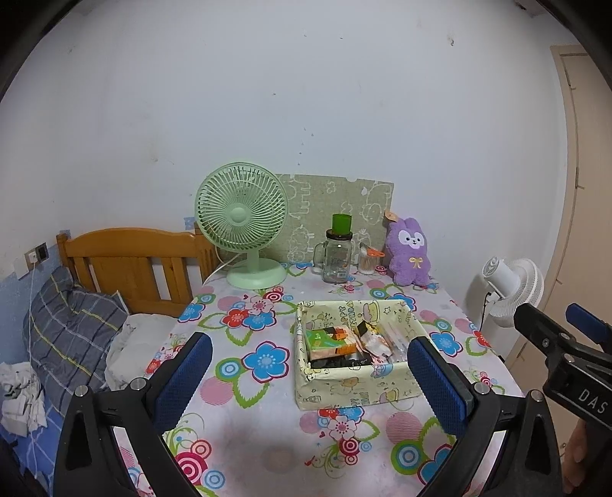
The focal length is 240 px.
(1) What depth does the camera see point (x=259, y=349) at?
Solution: 414 millimeters
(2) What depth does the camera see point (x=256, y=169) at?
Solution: 461 millimeters
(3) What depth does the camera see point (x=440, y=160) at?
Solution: 644 millimeters
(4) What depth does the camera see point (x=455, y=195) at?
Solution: 692 millimeters
